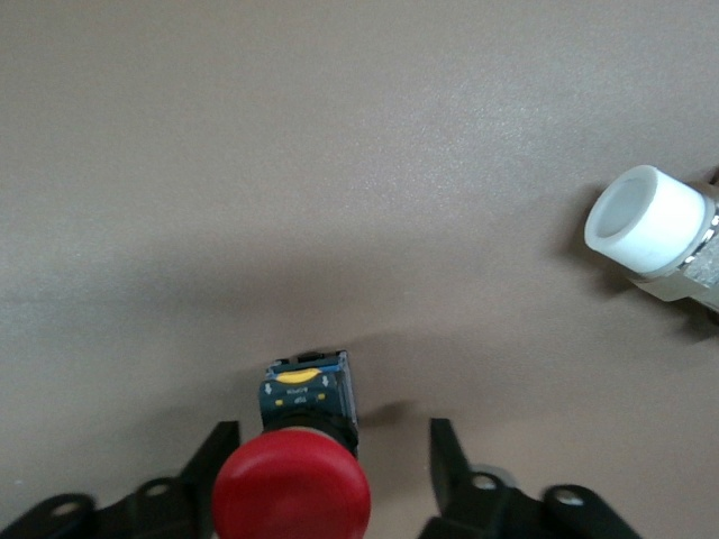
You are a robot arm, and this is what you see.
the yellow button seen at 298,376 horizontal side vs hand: Left
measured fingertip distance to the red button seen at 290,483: 6.1 cm
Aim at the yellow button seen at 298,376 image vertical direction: Up
